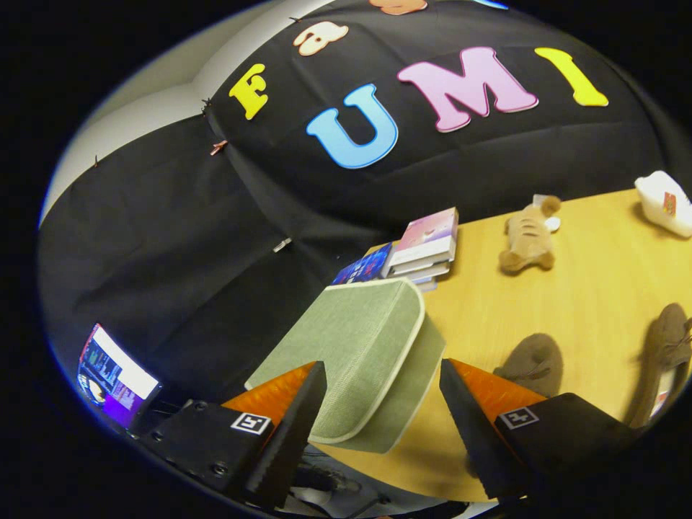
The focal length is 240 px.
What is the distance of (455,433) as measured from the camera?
0.21 meters

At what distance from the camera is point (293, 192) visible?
3.400ft

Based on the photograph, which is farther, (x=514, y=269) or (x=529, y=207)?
(x=529, y=207)

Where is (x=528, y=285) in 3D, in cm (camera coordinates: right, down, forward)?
(34.7, 5.4, 35.5)

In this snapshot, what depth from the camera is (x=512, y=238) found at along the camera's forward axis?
0.42 metres

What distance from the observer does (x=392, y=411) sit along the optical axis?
0.25 m

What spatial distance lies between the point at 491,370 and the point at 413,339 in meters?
0.15

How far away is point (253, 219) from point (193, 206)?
0.33 m

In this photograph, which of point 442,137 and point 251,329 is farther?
point 251,329

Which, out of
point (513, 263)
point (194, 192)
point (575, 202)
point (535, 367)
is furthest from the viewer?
point (194, 192)

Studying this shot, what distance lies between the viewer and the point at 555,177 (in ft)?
1.52

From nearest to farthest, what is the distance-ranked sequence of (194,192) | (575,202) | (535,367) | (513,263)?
(535,367), (513,263), (575,202), (194,192)

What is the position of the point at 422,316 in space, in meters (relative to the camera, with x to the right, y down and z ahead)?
(0.103, 0.090, 0.305)

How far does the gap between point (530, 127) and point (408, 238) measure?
55.7 centimetres

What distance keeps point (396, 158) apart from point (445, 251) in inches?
17.66

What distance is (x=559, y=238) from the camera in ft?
1.26

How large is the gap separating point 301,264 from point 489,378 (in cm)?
116.1

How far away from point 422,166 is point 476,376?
0.75 m

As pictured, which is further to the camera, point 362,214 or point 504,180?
point 362,214

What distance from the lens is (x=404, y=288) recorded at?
31.3 cm

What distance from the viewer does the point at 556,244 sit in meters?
0.38

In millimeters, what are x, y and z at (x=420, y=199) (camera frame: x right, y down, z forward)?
(254, -245, 775)

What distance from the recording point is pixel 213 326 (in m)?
0.88
